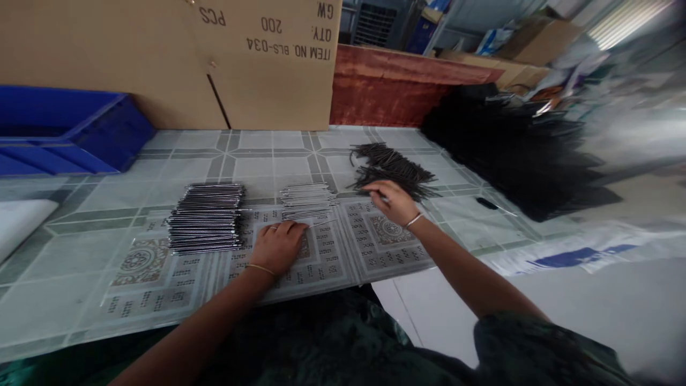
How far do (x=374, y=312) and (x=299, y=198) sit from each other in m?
0.396

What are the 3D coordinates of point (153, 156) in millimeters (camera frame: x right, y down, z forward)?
(-490, -139, 457)

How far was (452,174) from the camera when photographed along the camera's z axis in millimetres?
612

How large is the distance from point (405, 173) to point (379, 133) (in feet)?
1.052

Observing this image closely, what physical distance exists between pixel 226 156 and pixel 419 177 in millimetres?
599

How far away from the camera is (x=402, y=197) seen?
323 millimetres

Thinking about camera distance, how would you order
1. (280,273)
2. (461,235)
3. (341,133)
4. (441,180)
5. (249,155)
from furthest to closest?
(341,133)
(441,180)
(249,155)
(461,235)
(280,273)

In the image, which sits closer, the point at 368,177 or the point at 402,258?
the point at 402,258

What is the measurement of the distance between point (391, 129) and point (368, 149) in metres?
0.276

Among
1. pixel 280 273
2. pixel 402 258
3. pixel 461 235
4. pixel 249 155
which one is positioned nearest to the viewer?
pixel 280 273

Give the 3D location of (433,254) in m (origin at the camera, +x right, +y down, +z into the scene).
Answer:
(0.178, 0.141, 0.308)

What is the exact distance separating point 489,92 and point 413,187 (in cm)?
55.9

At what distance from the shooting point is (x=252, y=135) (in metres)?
0.592

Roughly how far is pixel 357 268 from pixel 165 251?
363 millimetres

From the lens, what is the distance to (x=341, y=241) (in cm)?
37.2

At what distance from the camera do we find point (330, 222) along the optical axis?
0.400m

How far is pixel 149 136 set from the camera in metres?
0.499

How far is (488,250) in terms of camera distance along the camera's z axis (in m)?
0.426

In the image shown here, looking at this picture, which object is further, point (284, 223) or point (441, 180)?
point (441, 180)

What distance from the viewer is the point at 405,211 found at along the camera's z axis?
1.045 ft

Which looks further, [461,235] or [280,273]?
[461,235]

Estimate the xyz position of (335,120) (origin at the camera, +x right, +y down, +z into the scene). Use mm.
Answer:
(0, -405, 692)

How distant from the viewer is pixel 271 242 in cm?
29.6
